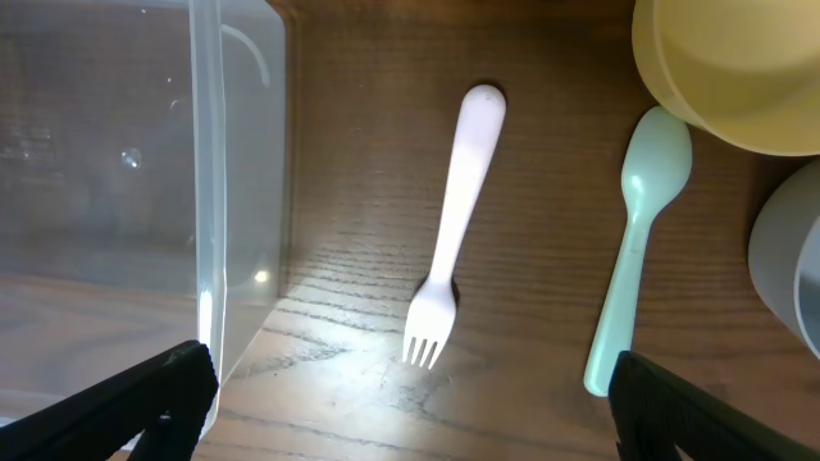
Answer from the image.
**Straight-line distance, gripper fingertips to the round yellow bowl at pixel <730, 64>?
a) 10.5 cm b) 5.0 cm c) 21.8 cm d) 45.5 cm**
c) 21.8 cm

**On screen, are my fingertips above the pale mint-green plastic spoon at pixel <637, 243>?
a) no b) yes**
a) no

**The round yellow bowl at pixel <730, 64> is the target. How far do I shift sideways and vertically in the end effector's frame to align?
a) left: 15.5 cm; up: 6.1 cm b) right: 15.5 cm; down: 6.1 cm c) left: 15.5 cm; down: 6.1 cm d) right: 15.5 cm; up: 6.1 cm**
d) right: 15.5 cm; up: 6.1 cm

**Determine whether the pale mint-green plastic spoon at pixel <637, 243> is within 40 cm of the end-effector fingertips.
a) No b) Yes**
b) Yes

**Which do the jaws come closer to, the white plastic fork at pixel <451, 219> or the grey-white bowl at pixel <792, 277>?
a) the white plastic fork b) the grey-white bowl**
a) the white plastic fork

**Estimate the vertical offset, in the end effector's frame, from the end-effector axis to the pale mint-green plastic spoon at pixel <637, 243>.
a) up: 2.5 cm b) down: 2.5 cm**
b) down: 2.5 cm

